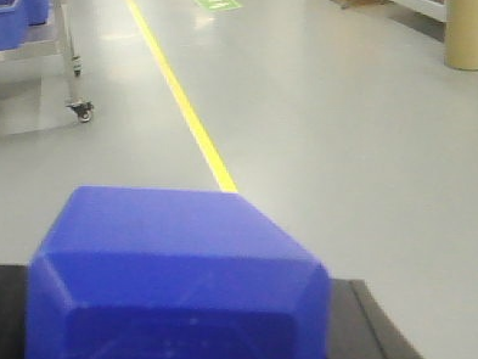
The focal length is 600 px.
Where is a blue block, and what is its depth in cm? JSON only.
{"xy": [176, 309], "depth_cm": 7.5}
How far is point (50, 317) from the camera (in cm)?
7.9
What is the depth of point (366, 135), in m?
2.277
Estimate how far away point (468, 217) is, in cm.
178.6
